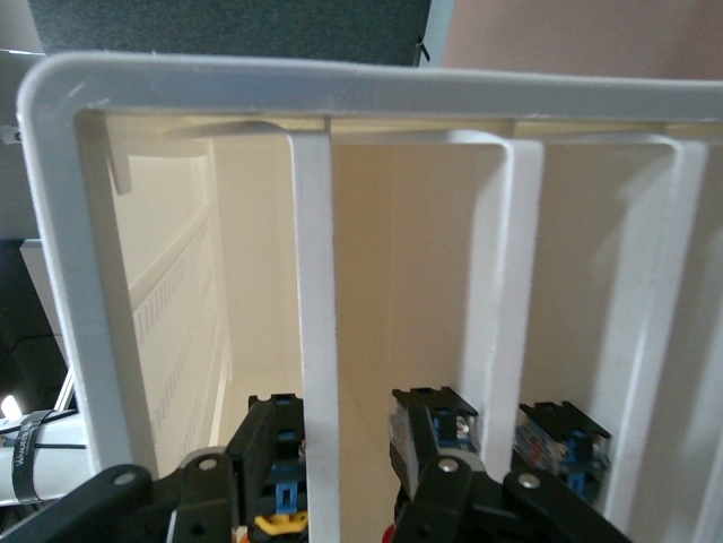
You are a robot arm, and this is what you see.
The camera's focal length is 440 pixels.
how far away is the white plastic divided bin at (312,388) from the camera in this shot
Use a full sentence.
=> The distance from the camera to the white plastic divided bin at (312,388) comes out to 14.0 cm.
